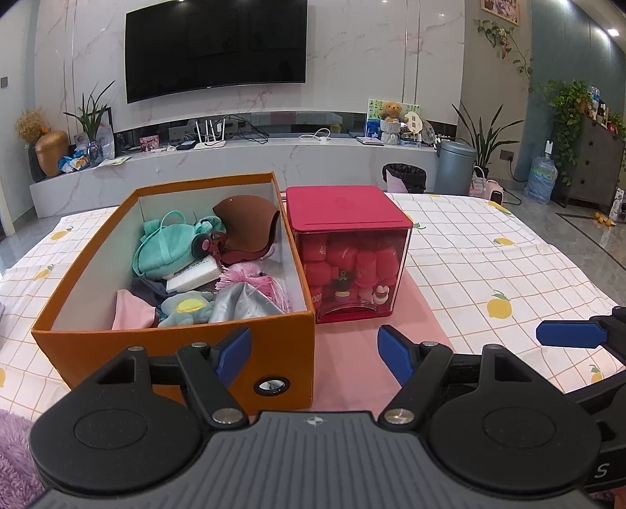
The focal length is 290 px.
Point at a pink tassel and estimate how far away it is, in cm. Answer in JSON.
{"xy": [246, 271], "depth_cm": 33.2}
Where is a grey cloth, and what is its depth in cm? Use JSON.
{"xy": [240, 301], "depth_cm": 27.8}
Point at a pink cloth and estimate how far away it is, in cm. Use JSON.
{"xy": [351, 379], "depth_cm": 25.7}
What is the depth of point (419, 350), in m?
0.097
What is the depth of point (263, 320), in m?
0.157
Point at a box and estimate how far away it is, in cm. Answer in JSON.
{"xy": [353, 235], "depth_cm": 27.1}
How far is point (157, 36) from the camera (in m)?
1.216
